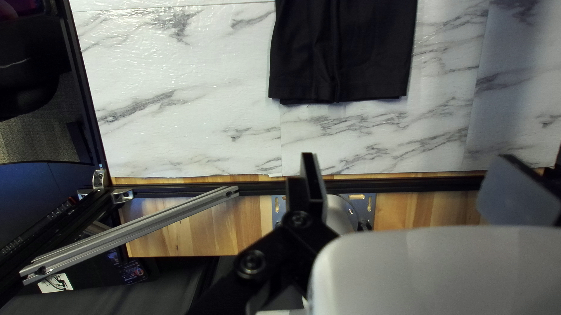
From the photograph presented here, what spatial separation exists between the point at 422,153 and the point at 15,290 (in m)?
0.585

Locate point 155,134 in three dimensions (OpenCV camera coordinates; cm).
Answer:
(-19.6, -4.3, 52.3)

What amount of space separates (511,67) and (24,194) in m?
1.080

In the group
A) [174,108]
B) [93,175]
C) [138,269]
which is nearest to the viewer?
[174,108]

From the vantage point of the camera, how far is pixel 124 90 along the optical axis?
50.0 centimetres

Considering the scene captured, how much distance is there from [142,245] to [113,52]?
1.181 feet

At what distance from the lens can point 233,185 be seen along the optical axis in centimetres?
54.6

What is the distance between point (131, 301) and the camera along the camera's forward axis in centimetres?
100.6

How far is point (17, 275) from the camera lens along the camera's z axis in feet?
1.121

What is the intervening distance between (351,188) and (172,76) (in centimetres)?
35.2

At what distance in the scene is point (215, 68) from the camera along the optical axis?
484 mm

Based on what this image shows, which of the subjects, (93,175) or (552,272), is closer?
(552,272)

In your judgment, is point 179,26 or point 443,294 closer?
point 443,294

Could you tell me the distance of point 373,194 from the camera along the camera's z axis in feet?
1.795

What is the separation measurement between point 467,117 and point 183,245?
0.553m

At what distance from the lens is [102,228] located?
537 mm

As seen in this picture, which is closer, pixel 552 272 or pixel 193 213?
pixel 552 272

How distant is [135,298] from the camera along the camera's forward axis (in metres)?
1.008

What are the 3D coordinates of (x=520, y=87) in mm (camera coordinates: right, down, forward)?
(388, -111, 479)

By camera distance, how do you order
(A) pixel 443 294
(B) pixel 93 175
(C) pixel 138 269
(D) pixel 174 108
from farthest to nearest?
1. (C) pixel 138 269
2. (B) pixel 93 175
3. (D) pixel 174 108
4. (A) pixel 443 294

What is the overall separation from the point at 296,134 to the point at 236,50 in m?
0.163

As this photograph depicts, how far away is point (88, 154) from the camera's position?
4.731 feet

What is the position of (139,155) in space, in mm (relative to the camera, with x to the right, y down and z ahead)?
(-230, -7, 537)
